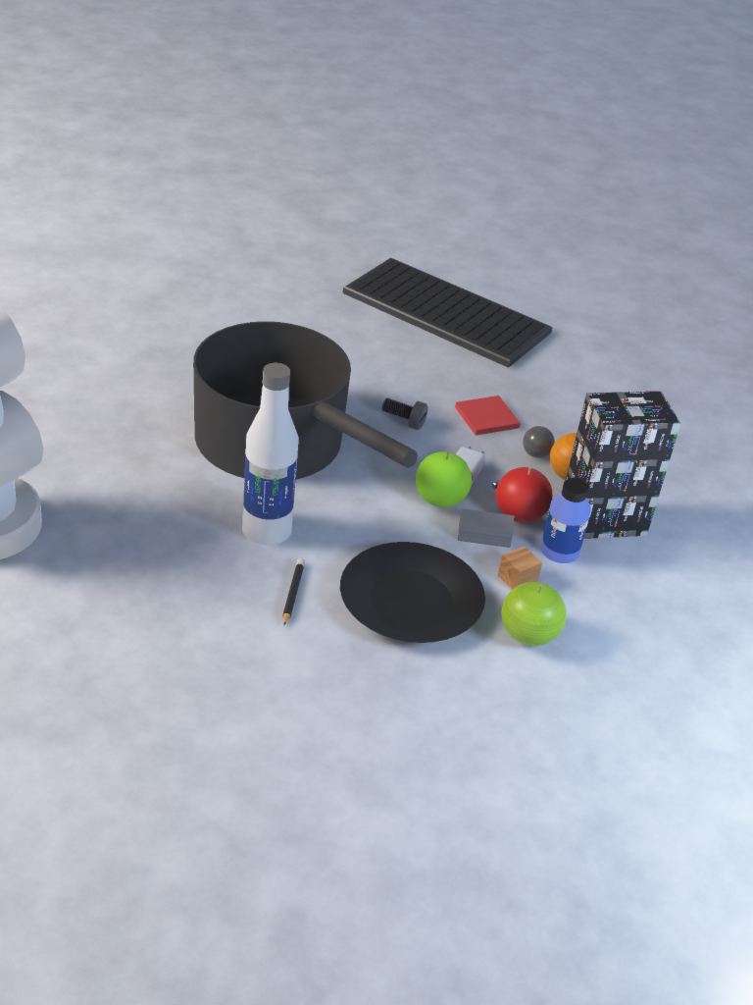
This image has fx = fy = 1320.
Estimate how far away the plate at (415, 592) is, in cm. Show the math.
True size: about 16.7 cm
Edges: (340, 592), (483, 592)
Size in pixels = 483 - 340 = 143 px
Distance from the camera = focal length * true size / size in pixels = 1320 * 16.7 / 143 = 154.2 cm
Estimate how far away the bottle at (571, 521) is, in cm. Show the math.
True size: about 4.6 cm
Edges: (548, 515), (586, 525)
Size in pixels = sqrt((586 - 548)^2 + (525 - 515)^2) = 39 px
Distance from the camera = focal length * true size / size in pixels = 1320 * 4.6 / 39 = 155.7 cm
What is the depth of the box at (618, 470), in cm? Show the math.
True size: about 18.9 cm
Edges: (602, 537), (637, 391)
Size in pixels = sqrt((637 - 602)^2 + (537 - 391)^2) = 150 px
Distance from the camera = focal length * true size / size in pixels = 1320 * 18.9 / 150 = 166.3 cm
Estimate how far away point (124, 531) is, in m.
1.577
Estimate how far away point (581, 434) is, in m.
1.607
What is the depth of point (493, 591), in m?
1.560
